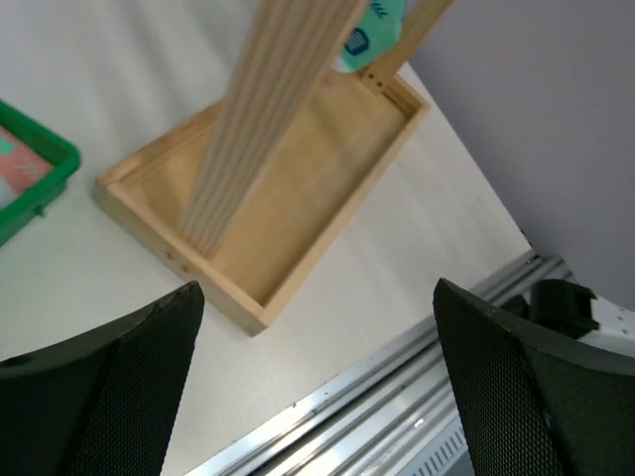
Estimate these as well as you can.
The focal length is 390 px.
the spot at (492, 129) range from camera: 0.86 m.
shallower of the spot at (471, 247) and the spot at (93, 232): The spot at (93, 232).
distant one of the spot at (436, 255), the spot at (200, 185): The spot at (436, 255).
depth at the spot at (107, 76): 0.51 m.
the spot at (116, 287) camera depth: 0.41 m.
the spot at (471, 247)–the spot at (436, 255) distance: 0.10 m.
